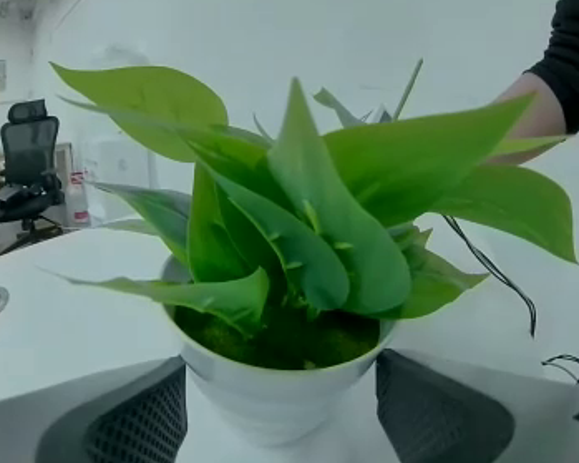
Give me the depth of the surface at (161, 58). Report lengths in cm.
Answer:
103.8 centimetres
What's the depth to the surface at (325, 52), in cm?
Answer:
68.9 centimetres
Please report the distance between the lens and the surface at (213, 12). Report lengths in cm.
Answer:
83.0 centimetres
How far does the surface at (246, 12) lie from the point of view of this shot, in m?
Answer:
0.766 metres
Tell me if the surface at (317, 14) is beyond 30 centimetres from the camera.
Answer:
yep
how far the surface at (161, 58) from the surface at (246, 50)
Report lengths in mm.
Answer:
564 millimetres
